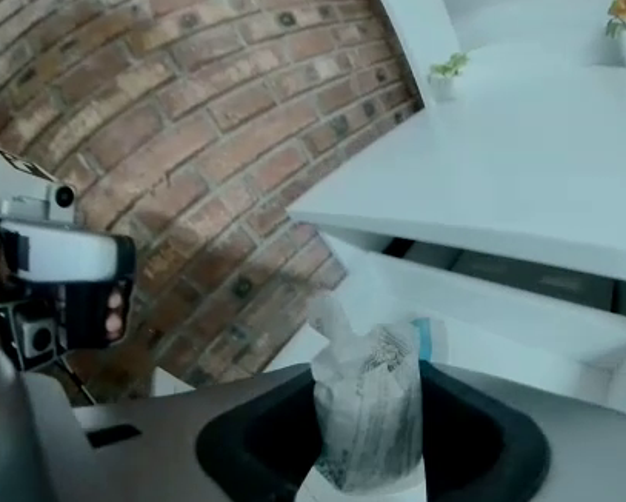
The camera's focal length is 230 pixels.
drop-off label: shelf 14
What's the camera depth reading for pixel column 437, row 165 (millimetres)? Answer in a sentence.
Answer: Pixel column 437, row 165 sits about 175mm away.
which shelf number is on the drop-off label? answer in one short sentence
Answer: the label says shelf 14.
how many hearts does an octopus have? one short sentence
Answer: an octopus has three hearts.
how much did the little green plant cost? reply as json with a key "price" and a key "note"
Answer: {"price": null, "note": "can't tell the price from a photo"}
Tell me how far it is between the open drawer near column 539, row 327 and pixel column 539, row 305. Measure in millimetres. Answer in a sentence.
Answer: My estimate is 33mm.
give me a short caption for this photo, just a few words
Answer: gripper holding a crumpled packet by an open drawer
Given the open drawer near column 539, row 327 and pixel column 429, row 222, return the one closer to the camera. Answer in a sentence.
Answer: The nearer one is pixel column 429, row 222.
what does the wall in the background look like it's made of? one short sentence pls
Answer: it looks like it's made of bricks.
